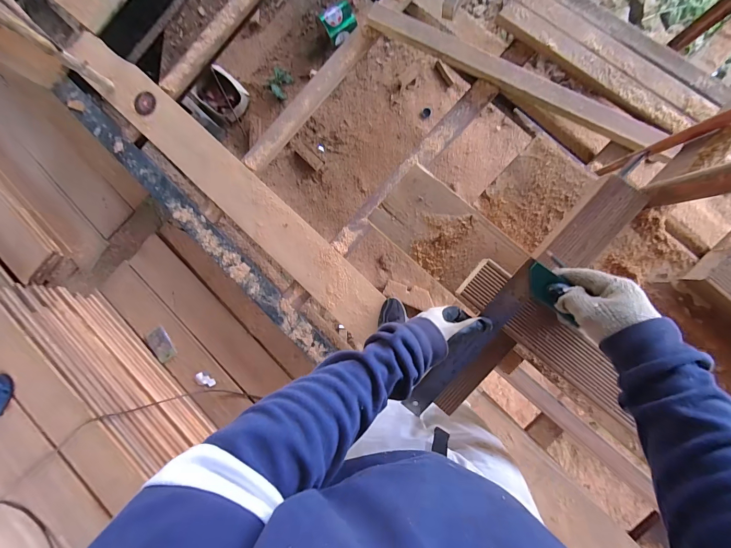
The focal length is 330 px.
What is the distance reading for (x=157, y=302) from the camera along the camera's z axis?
4.992ft

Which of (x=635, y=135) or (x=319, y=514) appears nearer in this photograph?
(x=319, y=514)

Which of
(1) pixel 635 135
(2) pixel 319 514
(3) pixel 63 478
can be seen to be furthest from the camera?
(3) pixel 63 478

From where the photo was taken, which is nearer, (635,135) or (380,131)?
(635,135)

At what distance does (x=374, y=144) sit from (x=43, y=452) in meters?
2.290

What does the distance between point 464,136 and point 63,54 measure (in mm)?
2038

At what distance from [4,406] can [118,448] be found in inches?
17.99

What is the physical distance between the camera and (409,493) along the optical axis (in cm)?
28.2

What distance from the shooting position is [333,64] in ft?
4.355

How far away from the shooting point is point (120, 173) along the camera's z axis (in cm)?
152.7

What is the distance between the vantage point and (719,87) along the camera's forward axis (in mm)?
1149

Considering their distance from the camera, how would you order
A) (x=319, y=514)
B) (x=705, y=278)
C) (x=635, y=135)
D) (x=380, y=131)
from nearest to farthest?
(x=319, y=514) < (x=705, y=278) < (x=635, y=135) < (x=380, y=131)

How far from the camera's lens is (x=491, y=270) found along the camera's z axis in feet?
1.614

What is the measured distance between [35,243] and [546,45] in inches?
91.46

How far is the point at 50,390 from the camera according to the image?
1224mm

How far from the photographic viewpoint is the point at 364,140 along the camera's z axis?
2.252m

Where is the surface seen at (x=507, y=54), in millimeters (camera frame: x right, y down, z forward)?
(551, -855, 1275)

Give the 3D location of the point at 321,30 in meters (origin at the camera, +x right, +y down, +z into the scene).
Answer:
(-0.304, -1.701, 2.286)

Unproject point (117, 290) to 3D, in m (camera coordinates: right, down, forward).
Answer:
(-1.196, 0.082, 1.580)

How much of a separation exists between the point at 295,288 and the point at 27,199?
1.434 metres

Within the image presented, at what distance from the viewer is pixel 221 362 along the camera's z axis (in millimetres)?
1448

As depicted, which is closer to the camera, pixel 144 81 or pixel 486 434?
pixel 486 434

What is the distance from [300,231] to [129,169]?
802mm
